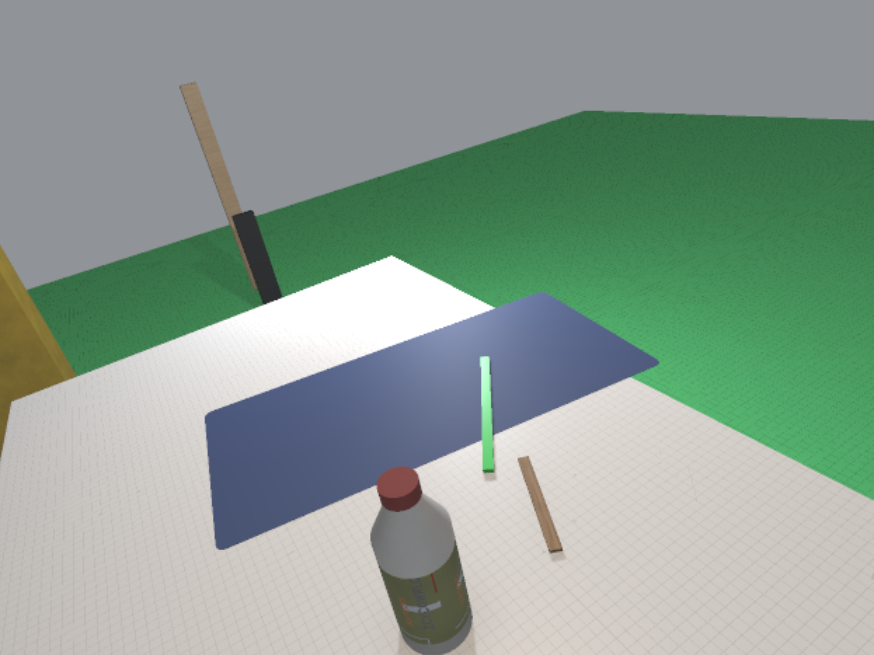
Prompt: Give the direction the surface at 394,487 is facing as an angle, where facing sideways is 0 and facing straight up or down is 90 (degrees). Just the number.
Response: 90

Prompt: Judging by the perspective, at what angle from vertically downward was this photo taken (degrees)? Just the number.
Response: 62

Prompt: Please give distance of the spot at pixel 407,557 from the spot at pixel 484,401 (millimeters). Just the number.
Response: 333

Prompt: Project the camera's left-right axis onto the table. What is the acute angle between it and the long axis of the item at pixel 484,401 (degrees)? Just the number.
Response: 87

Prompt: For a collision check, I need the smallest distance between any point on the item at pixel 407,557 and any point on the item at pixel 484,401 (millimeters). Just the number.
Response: 140

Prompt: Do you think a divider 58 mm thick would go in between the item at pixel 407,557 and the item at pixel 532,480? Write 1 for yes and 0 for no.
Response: 1

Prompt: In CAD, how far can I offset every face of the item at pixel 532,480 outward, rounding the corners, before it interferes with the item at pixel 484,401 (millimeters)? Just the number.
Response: 26

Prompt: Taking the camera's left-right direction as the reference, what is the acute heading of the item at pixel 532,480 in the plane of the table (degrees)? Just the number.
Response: 84

